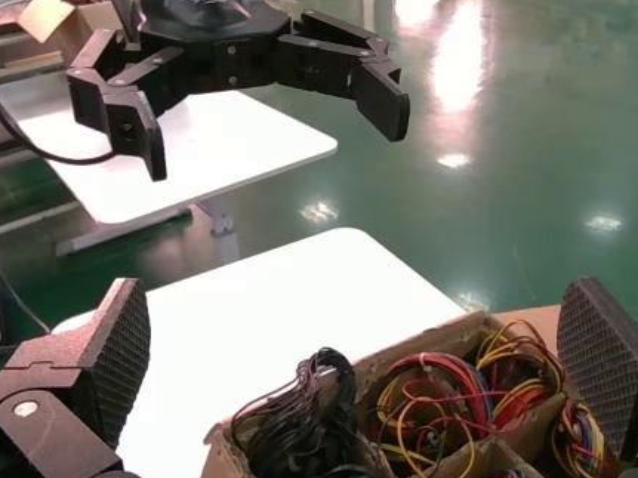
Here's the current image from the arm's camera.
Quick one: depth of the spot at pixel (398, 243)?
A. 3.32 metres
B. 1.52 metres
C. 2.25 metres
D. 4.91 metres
C.
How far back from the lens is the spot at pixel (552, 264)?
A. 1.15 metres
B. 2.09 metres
B.
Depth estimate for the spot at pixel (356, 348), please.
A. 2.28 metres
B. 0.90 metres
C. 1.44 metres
B.
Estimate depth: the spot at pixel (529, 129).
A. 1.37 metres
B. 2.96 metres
B.
